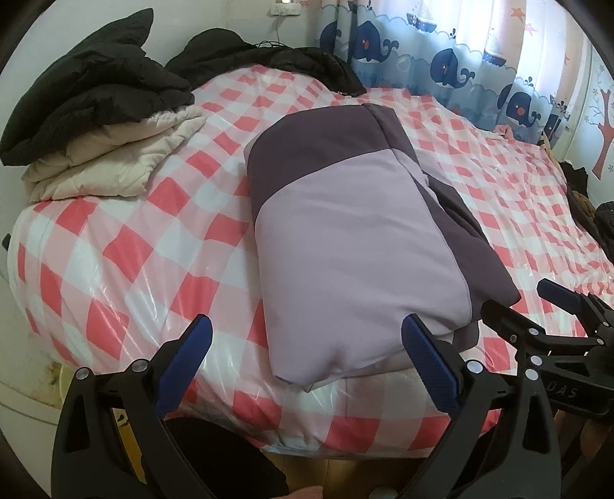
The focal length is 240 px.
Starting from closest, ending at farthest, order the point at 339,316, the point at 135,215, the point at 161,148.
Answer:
the point at 339,316 → the point at 135,215 → the point at 161,148

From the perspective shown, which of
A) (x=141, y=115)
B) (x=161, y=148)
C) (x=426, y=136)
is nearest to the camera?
(x=141, y=115)

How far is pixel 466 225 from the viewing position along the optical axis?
0.255m

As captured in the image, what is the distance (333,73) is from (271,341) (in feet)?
3.382

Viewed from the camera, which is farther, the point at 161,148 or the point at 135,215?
the point at 161,148

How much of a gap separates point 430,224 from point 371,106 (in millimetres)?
187

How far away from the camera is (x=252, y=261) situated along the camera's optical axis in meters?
0.314

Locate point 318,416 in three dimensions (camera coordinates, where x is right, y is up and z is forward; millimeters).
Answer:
(15, -175, 206)

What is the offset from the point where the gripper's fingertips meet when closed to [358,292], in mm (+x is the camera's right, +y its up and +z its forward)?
(42, 3, 46)

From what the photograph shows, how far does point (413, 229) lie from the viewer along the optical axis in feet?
0.653

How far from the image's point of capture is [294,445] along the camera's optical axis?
21.7 centimetres

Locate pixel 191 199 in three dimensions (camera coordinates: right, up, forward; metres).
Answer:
(-0.173, 0.080, 0.330)

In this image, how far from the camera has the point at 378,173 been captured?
229 mm

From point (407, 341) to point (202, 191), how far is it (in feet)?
1.181

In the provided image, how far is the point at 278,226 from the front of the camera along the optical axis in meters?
0.229

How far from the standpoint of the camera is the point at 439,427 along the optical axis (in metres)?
0.192

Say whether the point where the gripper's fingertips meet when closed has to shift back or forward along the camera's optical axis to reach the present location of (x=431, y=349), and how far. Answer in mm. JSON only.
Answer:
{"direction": "back", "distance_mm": 51}

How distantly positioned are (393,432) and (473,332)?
0.165 meters

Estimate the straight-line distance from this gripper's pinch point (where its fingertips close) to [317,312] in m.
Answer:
0.050

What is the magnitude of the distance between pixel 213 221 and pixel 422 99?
3.501 ft

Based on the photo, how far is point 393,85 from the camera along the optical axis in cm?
88.4

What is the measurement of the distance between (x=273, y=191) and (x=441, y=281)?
193 mm

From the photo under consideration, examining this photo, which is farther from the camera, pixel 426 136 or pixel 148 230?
pixel 426 136

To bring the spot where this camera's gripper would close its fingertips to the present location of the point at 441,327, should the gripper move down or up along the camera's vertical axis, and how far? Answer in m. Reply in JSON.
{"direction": "down", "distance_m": 0.033}

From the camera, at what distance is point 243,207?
38.3 centimetres

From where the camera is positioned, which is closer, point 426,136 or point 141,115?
point 141,115

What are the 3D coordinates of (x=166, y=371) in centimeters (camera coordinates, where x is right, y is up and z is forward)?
(-4.8, -4.2, 6.4)
